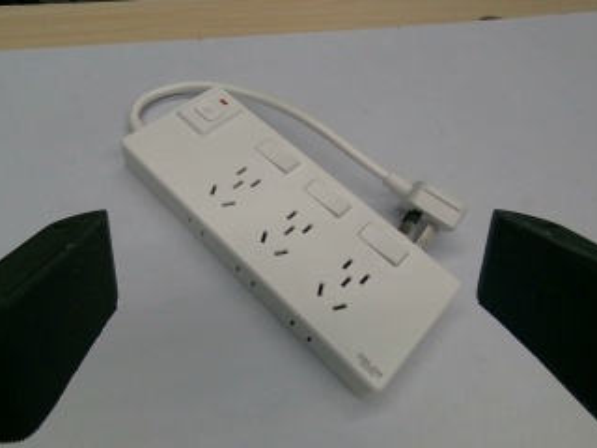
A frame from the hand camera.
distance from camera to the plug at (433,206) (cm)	25.6
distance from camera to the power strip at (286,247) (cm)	23.3
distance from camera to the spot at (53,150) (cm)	26.9
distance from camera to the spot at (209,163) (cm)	25.5
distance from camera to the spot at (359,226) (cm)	24.8
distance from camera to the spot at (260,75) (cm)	34.1
